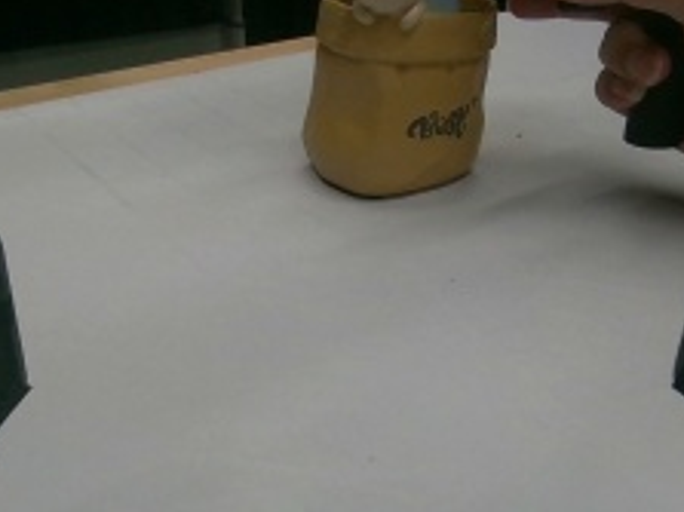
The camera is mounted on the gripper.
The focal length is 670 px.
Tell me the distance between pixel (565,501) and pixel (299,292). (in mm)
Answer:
~114 mm
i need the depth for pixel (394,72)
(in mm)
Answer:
Its depth is about 274 mm.
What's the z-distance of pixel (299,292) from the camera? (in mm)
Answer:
It's 240 mm away.
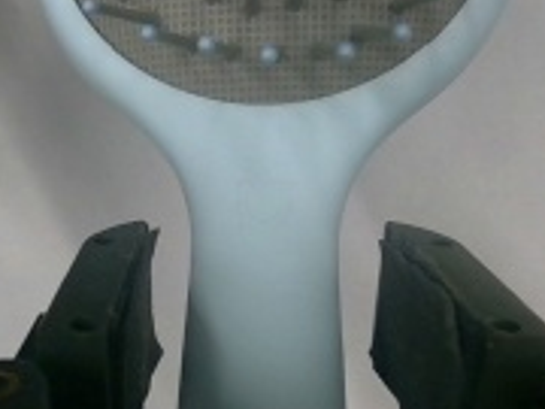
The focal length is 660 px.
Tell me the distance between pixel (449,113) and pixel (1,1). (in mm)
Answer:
~125 mm
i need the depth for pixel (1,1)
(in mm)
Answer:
Its depth is about 182 mm.
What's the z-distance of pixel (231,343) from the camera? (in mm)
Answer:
It's 87 mm away.
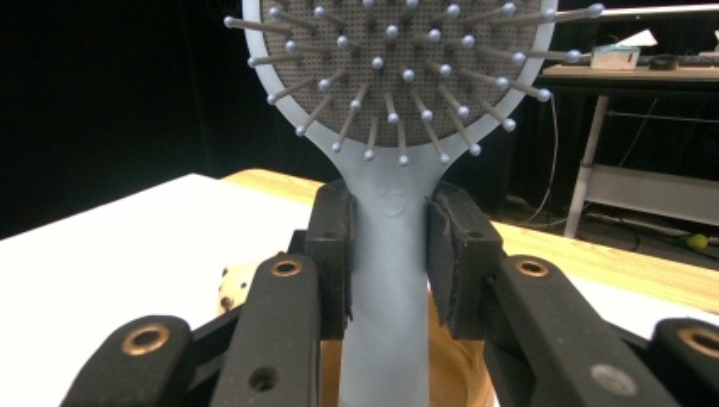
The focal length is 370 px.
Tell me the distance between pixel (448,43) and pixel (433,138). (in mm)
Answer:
~20 mm
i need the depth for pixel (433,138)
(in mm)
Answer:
Its depth is about 83 mm.
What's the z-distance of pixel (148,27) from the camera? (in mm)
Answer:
It's 990 mm away.
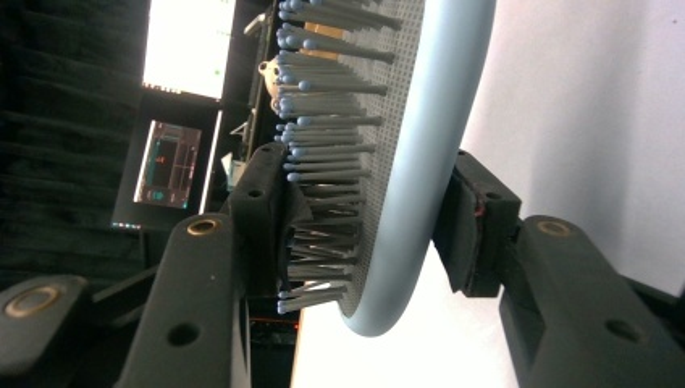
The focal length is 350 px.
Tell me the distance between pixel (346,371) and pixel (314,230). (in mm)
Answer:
~230 mm
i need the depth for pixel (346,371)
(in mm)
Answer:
Its depth is about 285 mm.
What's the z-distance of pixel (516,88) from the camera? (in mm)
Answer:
It's 158 mm away.
